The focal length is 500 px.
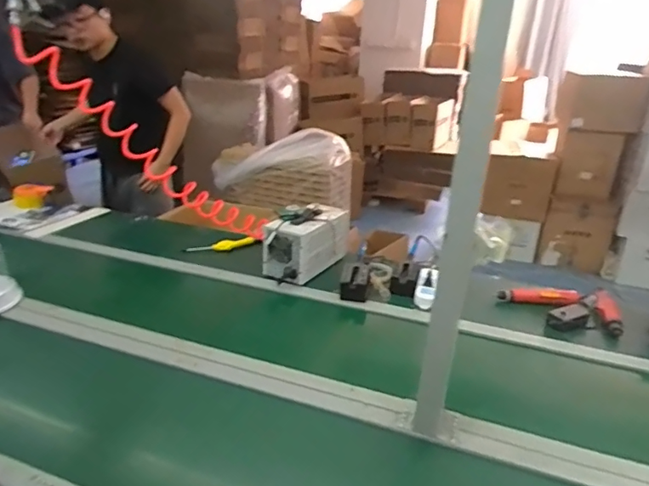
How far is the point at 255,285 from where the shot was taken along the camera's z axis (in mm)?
1388

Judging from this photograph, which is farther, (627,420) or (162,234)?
(162,234)

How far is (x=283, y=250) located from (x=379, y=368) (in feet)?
1.34

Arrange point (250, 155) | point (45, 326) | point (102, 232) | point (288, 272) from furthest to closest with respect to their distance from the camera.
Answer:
point (250, 155) > point (102, 232) > point (288, 272) > point (45, 326)

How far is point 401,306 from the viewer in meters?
1.29

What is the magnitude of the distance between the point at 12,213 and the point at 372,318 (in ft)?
4.45

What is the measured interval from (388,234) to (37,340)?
1.94m

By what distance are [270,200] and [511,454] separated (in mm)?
1515

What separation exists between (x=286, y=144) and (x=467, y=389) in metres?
1.24

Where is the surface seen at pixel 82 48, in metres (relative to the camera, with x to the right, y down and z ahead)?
(-0.894, -0.719, 1.807)

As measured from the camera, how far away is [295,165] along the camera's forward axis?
207.8 cm

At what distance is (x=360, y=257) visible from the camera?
1395 mm

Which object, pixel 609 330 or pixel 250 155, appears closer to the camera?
pixel 609 330

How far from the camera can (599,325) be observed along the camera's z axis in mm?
1250

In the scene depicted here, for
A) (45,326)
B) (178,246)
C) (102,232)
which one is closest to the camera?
(45,326)

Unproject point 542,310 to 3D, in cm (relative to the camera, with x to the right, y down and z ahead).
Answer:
(56.8, 17.7, 132.6)

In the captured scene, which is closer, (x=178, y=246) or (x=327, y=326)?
(x=327, y=326)

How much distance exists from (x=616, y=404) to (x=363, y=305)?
0.62m

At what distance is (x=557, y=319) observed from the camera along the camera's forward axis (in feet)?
3.95

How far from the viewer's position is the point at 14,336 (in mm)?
1128

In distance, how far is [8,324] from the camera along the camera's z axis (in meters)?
1.10

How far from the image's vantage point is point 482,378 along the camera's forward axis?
47.50 inches

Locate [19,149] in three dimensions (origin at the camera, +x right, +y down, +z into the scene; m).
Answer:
(-1.494, -0.456, 2.377)
